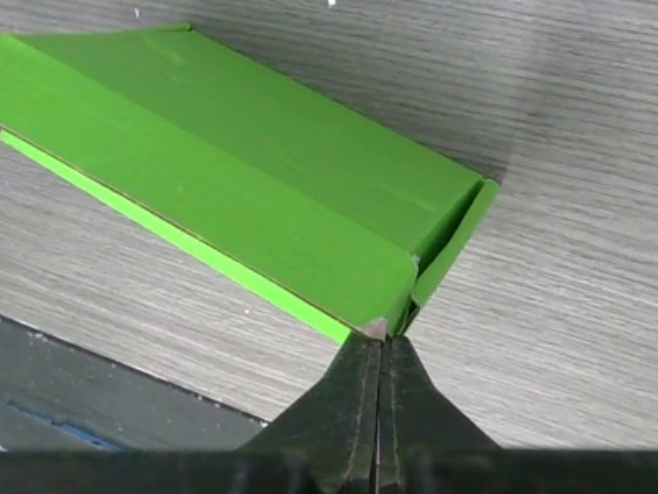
(1) distance camera pixel <191, 7>
Report lengths in centimeters. Don't use digits.
Solution: Twenty-three centimetres
(2) I'm trying to tell which is farther from the camera, pixel <109, 140> or pixel <309, 89>.
Solution: Pixel <309, 89>
(3) Depth estimate for pixel <2, 332>, please. Report lengths in centimeters. Don't use digits.
Solution: Thirty-seven centimetres
(4) Camera distance of pixel <168, 58> in centimeters? Don't use digits.
Solution: Twenty centimetres
(5) does pixel <578, 378> exceed 17 centimetres in distance from the camera
Solution: Yes
